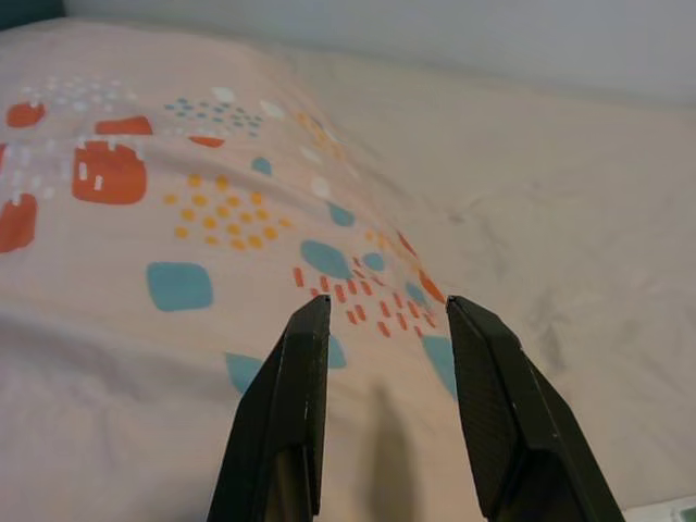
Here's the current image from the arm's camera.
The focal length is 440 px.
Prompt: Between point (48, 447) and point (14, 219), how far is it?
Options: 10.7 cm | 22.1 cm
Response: 10.7 cm

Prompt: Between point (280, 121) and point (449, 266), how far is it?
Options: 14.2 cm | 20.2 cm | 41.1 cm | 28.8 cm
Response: 20.2 cm

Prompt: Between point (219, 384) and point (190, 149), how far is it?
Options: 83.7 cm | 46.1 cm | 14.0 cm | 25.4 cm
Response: 14.0 cm

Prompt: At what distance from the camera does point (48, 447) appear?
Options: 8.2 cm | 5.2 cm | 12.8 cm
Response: 12.8 cm

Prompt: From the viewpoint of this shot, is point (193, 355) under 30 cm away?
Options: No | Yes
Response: Yes

